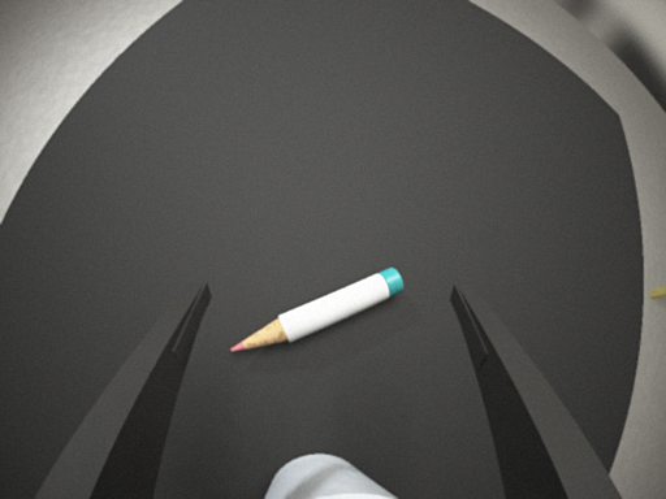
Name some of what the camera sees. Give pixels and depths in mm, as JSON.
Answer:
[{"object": "marker", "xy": [327, 309], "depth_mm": 184}]

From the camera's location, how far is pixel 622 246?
0.923 ft

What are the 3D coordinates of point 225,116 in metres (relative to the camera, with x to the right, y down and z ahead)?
(-0.087, -0.109, 0.227)

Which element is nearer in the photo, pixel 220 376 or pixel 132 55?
pixel 220 376

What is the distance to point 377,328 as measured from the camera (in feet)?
0.67

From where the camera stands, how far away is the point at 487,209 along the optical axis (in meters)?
0.25

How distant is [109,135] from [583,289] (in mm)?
475

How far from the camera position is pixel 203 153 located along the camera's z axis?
215mm

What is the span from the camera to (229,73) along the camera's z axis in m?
0.24

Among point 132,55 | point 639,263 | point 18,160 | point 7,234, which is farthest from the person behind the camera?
point 18,160

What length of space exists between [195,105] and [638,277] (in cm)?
55.9

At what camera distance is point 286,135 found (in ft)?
0.76

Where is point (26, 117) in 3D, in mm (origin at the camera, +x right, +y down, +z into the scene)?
(-1472, -634, 867)

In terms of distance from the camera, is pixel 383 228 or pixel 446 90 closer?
pixel 383 228

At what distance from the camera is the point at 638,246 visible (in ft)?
0.96

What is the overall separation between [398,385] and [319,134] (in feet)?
0.65

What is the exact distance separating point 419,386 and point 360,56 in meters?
0.30

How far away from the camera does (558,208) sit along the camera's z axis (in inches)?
10.52
